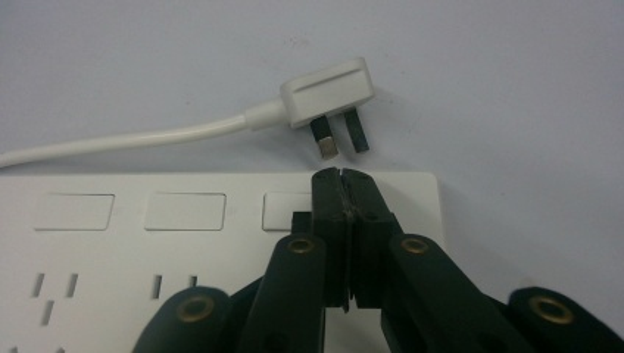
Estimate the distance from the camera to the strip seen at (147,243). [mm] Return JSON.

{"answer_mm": 115}

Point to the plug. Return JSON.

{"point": [327, 94]}

